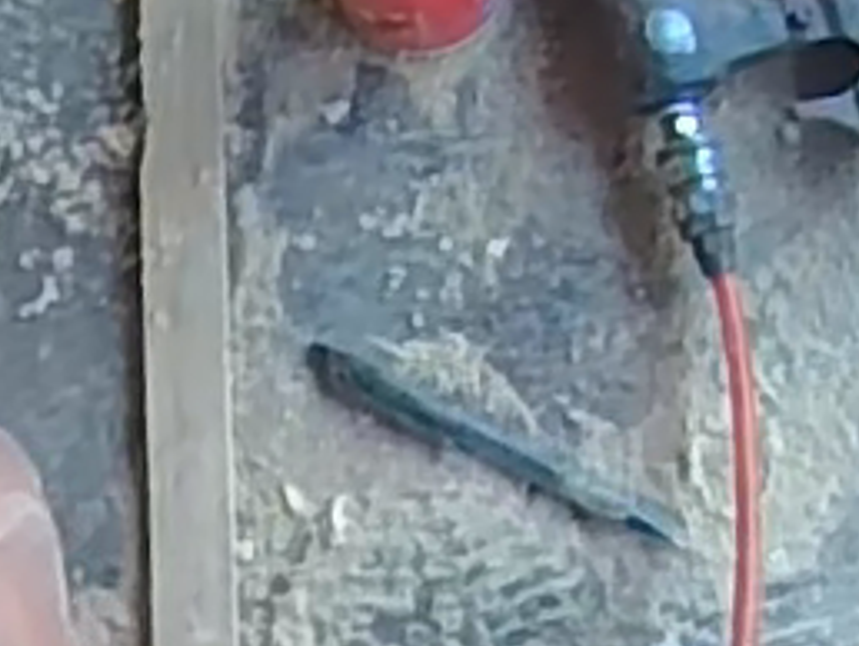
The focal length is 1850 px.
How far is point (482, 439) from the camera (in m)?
0.64
